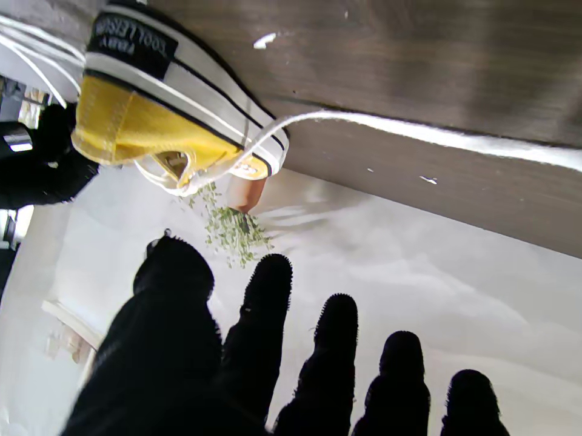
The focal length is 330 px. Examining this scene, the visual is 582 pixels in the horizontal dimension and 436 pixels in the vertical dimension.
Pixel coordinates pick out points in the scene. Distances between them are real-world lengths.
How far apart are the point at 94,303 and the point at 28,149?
59.1cm

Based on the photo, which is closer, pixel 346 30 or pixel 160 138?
pixel 346 30

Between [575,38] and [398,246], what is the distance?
43.1 centimetres

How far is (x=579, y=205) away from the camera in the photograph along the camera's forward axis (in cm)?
19.2

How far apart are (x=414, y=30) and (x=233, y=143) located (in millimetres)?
138

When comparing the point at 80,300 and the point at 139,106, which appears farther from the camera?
the point at 80,300

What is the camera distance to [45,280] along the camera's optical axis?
826 mm

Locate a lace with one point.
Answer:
(477,142)

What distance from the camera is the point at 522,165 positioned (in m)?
0.17

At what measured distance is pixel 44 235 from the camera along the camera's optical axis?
84.4cm

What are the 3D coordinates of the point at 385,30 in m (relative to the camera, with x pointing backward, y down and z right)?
(-0.096, -0.054, 0.027)

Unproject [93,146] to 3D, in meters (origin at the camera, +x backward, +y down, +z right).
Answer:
(-0.150, -0.031, -0.086)

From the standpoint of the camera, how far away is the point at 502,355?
0.40m

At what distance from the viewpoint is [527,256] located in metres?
0.40

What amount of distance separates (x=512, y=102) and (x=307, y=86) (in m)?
0.09

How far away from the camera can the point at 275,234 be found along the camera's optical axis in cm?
60.0

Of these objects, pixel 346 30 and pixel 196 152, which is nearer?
pixel 346 30

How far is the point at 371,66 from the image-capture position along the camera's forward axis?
122mm
